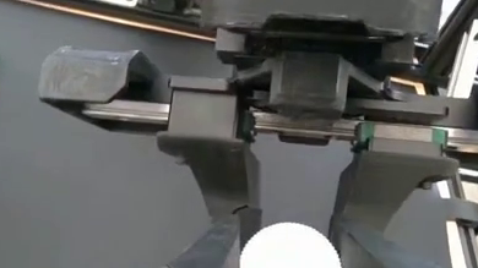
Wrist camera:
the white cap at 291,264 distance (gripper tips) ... 0.4 inches
